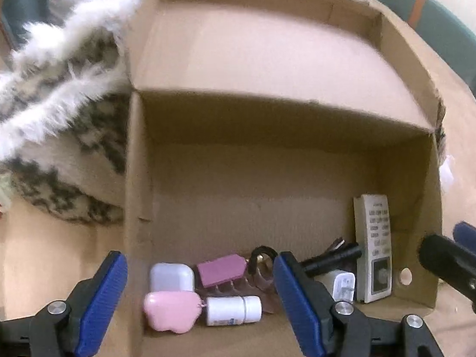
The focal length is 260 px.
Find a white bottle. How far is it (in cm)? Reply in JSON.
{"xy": [232, 310], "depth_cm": 20.7}
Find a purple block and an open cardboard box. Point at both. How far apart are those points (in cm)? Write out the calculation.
Purple block: pixel (220, 268), depth ≈ 23.5 cm
Open cardboard box: pixel (284, 167), depth ≈ 27.0 cm
Gap in the image plane ≈ 11.9 cm
Depth gap = 27.0 − 23.5 = 3.5 cm
Total distance = √(gap in the image plane² + depth gap²) = √(11.9² + 3.5²) = 12.4 cm
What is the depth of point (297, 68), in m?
0.191
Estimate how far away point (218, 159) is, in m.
0.266
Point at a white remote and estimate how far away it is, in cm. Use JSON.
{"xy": [375, 249], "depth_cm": 23.8}
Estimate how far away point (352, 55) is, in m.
0.222
